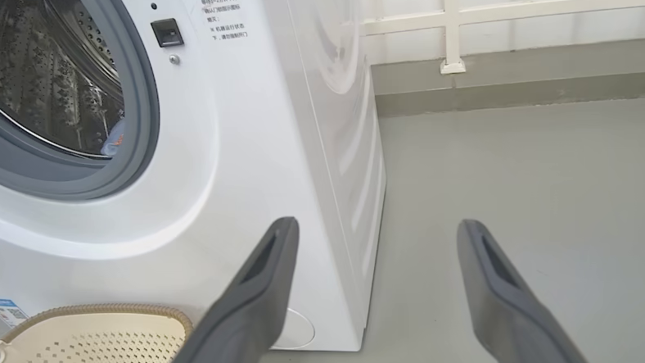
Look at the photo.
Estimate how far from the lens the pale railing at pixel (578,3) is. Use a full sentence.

The distance between the lens and the pale railing at pixel (578,3) is 91.4cm.

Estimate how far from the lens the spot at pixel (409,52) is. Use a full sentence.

The distance between the lens and the spot at pixel (409,52) is 108.0cm.

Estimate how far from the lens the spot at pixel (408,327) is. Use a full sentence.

The distance between the lens and the spot at pixel (408,327) is 57.4cm.

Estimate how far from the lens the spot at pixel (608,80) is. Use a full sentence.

The distance between the lens and the spot at pixel (608,80) is 92.0cm.

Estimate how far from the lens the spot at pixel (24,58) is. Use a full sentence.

The distance between the lens and the spot at pixel (24,58) is 60.9cm.

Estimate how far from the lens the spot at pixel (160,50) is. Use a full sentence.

The distance between the lens and the spot at pixel (160,50) is 34.8cm.

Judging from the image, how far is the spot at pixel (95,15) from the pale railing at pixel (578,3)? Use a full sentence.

From the spot at pixel (95,15) to the pale railing at pixel (578,3) it is 105.0cm.

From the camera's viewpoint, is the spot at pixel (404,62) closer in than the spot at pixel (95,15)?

no

